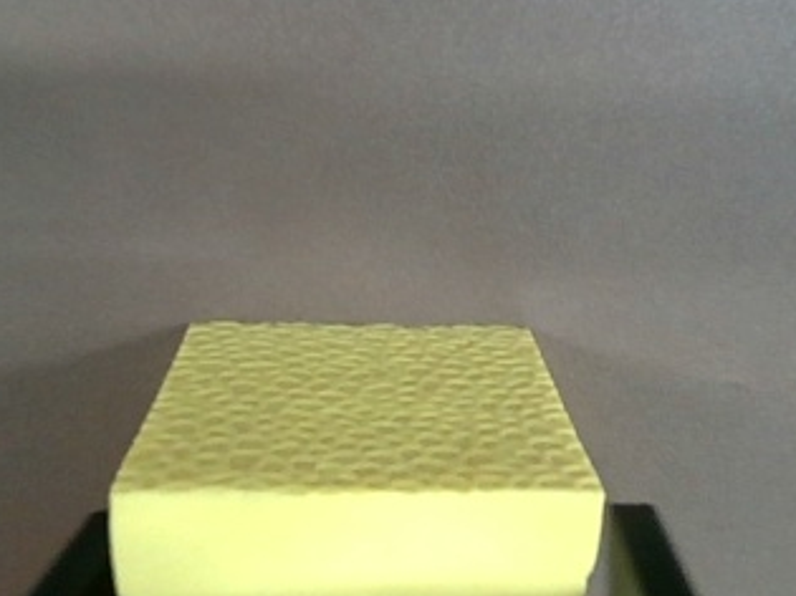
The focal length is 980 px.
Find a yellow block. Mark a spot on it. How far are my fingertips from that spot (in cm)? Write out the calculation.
Where the fingertips would meet: at (373, 539), depth: about 16.4 cm
Yellow block: at (357, 508), depth: about 11.4 cm
Forward = object depth - fingertip depth = 11.4 - 16.4 = -5.0 cm
Right of the fingertips: about 0.1 cm
Down from the fingertips: about -2.2 cm
Straight-line distance = sqrt(forward^2 + right^2 + down^2) = sqrt((-5.0)^2 + 0.1^2 + (-2.2)^2) = 5.5 cm
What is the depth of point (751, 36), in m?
0.170
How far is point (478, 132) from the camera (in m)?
0.169
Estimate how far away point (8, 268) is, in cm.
16.7
